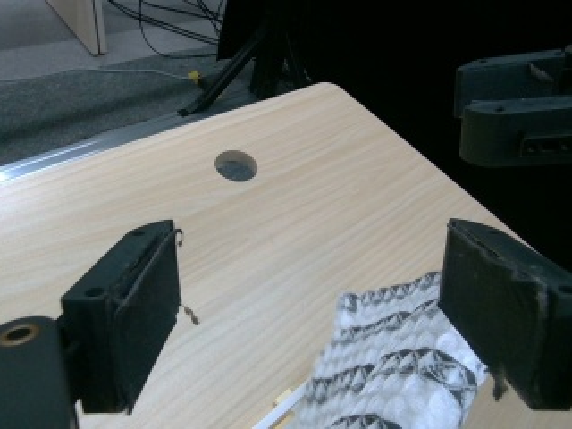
Q: Depth to pixel column 243, row 385, please. (in centimetres) Answer in JSON.
A: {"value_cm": 30.1}
Q: dist pixel column 374, row 399 to pixel column 265, row 315 (centimetres)? Answer in JSON.
A: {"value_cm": 20.7}
Q: Work out how far pixel column 70, row 106 is from the camera's viewpoint. (in centimetres) Answer in JSON.
A: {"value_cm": 129.1}
Q: Is pixel column 374, row 399 more in the foreground than pixel column 104, row 247? Answer in JSON.
A: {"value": true}
Q: Where along the depth axis is pixel column 274, row 360, counting from the camera (centimetres)? Answer in JSON.
A: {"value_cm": 31.9}
